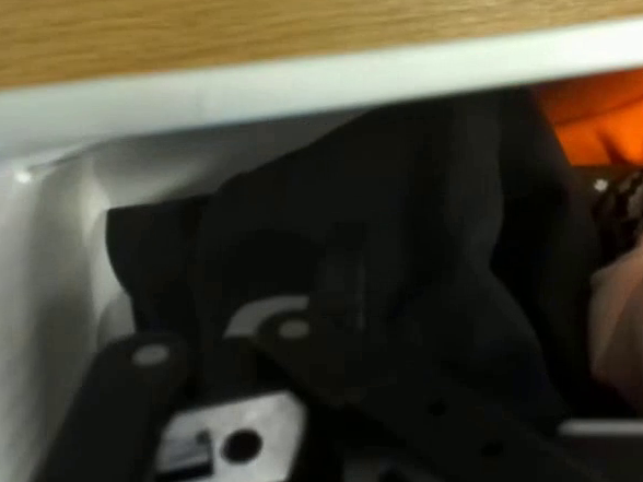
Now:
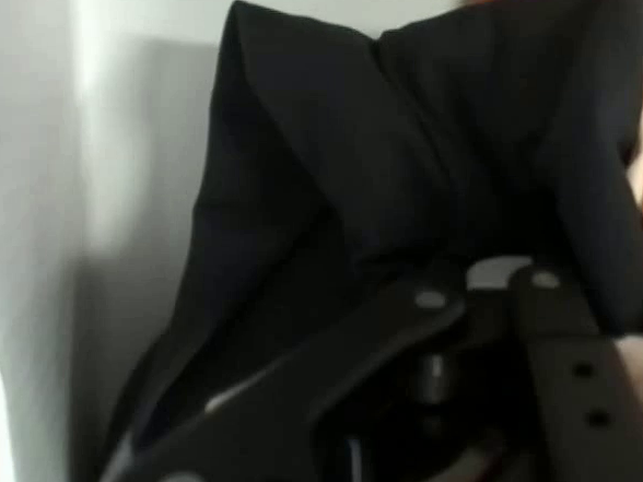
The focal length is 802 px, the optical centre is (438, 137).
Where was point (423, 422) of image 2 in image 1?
on the gripper
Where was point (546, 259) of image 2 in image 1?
on the gripper
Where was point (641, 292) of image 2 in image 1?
on the gripper
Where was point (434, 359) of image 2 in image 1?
on the gripper
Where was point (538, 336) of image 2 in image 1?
on the gripper
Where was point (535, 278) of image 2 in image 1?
on the gripper
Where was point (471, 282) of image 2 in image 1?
on the gripper
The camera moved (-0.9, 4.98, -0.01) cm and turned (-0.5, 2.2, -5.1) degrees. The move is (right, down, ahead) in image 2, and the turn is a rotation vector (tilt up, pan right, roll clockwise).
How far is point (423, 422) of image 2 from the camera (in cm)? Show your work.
In image 1: it moves with the camera, so can't triangulate
Depth by eye ≈ 11.9 cm
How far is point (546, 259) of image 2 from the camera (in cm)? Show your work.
In image 1: it moves with the camera, so can't triangulate
Depth by eye ≈ 13.7 cm
